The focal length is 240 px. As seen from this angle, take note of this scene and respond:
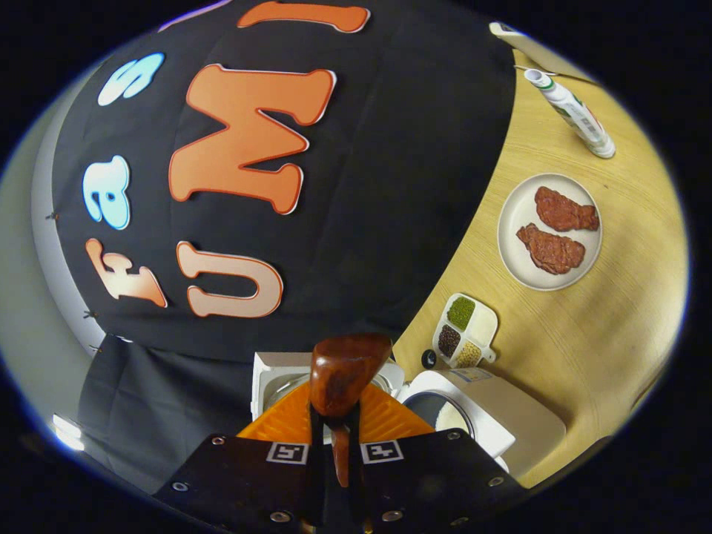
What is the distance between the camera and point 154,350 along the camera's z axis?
60.3 centimetres

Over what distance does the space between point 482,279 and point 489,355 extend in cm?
17.8

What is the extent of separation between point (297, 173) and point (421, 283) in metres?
0.484

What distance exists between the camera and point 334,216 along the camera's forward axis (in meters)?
0.500

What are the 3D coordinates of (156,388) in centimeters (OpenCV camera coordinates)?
(-79.6, 56.5, 58.1)

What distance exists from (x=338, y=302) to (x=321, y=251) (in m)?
0.192

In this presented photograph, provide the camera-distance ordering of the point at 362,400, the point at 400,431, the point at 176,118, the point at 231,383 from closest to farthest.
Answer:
the point at 400,431 → the point at 362,400 → the point at 176,118 → the point at 231,383

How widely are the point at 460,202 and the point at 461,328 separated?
34.4 cm

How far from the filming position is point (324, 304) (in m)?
0.650

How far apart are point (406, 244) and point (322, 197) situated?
251 millimetres

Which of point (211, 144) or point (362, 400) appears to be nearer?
point (362, 400)

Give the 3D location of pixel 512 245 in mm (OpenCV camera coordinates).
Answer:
(287, -45, 367)

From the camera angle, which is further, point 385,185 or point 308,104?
point 385,185

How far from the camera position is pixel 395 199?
0.513 m

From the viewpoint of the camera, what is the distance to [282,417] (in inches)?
3.33

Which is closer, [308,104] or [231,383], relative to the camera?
[308,104]

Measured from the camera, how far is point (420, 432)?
77mm

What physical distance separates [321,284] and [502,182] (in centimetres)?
52.4

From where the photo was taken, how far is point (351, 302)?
66.5 cm

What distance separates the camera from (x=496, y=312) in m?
0.400

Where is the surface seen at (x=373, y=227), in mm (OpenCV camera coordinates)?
(41, -103, 542)

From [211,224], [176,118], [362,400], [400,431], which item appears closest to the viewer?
[400,431]

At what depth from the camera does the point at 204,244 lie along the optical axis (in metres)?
0.477
